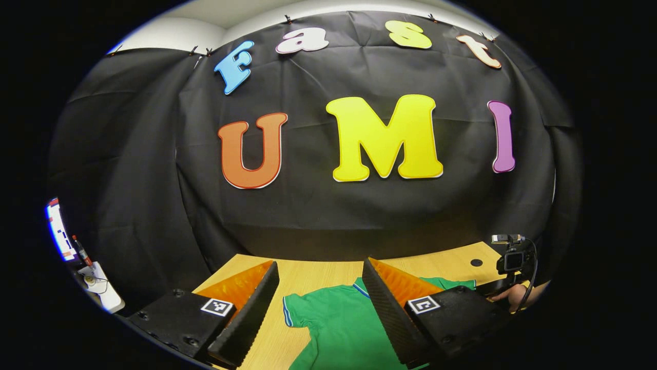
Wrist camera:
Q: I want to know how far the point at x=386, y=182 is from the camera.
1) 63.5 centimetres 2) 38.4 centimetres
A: 2) 38.4 centimetres
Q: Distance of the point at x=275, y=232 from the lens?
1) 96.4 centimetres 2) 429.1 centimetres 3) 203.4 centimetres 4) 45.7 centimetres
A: 4) 45.7 centimetres
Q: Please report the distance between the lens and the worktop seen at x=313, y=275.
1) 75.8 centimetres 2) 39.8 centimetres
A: 2) 39.8 centimetres
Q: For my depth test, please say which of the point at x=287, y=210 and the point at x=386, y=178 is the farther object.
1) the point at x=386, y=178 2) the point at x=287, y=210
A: 2) the point at x=287, y=210
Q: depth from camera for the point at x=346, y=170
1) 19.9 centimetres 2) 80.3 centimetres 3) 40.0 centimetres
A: 3) 40.0 centimetres
